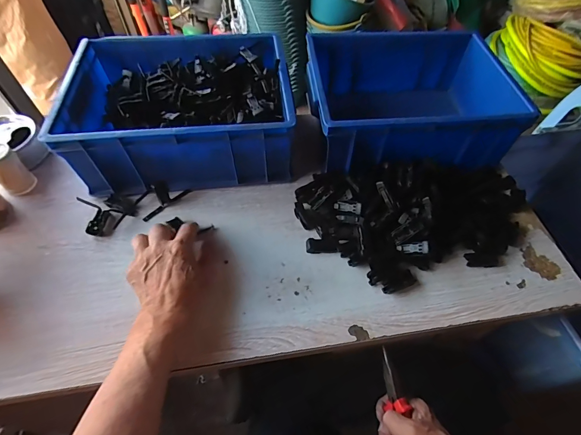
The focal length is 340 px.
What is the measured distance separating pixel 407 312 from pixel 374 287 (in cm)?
5.5

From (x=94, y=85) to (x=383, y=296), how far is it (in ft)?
1.93

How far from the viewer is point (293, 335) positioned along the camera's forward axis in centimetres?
43.5

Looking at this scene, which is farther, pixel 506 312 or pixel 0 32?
pixel 0 32

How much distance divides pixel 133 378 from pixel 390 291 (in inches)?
12.65

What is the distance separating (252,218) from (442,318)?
31.2cm

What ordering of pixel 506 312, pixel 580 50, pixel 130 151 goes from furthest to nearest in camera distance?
pixel 580 50
pixel 130 151
pixel 506 312

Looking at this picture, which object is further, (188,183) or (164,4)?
(164,4)

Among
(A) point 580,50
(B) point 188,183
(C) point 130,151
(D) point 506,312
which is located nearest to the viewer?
(D) point 506,312

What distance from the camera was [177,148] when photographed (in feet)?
1.65

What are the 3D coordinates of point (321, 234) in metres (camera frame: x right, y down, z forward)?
(0.048, 0.027, 0.512)

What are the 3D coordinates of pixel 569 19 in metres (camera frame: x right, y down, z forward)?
(1.146, -0.814, 1.312)

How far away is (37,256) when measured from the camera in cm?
50.0

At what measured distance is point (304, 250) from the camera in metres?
0.50

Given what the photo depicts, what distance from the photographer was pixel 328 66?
2.141 feet

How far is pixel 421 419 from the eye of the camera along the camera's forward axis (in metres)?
0.40

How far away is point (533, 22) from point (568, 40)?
0.17 m

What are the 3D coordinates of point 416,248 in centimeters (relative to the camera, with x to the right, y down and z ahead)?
(17.8, 4.4, 46.1)

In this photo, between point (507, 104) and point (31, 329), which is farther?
point (507, 104)

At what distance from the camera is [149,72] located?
600mm

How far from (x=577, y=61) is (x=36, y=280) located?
6.461 ft

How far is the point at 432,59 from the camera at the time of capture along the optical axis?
2.147 feet

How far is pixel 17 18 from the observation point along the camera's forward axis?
57.39 inches
